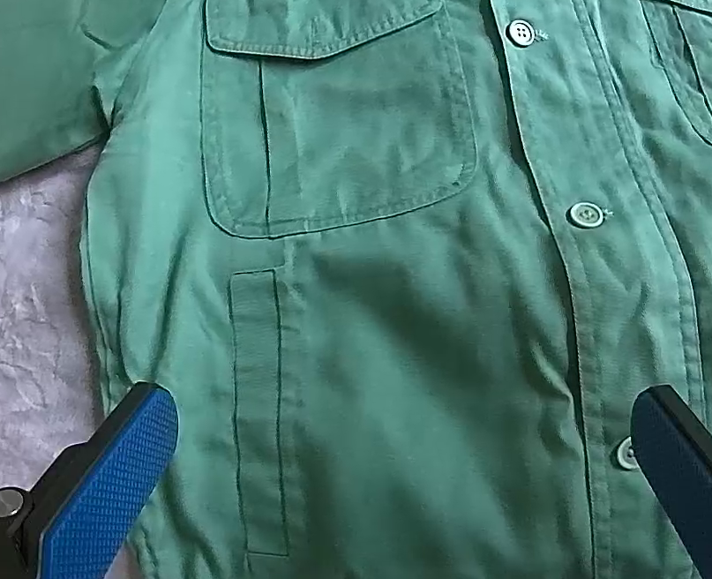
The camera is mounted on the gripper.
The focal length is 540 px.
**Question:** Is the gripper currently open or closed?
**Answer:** It is open.

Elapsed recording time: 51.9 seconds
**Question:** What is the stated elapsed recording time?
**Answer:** The elapsed recording time is 51.9 seconds.

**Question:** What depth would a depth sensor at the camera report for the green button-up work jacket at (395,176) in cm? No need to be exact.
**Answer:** The green button-up work jacket at (395,176) sits about 24 cm away.

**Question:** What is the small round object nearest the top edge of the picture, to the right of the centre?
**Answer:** A button

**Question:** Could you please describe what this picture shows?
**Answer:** A green button-up garment with flap pockets lies on a pale, mottled surface, with two blue-and-black gripper fingers visible at the lower corners.

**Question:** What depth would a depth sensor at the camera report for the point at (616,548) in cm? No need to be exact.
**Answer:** 20 cm.

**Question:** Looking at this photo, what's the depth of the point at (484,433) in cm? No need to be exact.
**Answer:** About 21 cm.

